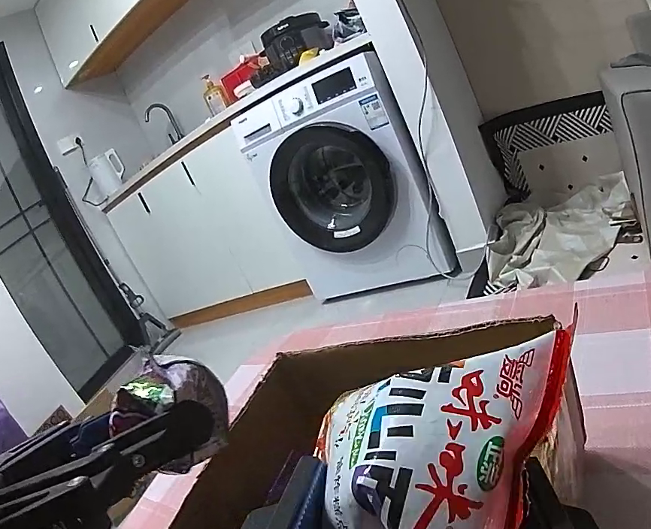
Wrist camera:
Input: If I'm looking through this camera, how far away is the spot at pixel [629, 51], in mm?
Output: That's 1542 mm.
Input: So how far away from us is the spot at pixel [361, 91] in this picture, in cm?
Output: Around 165.5 cm.
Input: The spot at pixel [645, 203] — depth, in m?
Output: Roughly 1.124 m from the viewpoint.
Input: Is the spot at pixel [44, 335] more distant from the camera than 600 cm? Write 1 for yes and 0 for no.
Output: 0
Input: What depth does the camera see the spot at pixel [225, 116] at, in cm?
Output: Close to 202.3 cm.
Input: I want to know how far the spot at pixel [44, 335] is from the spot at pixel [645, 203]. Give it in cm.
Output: 299.4 cm or so.
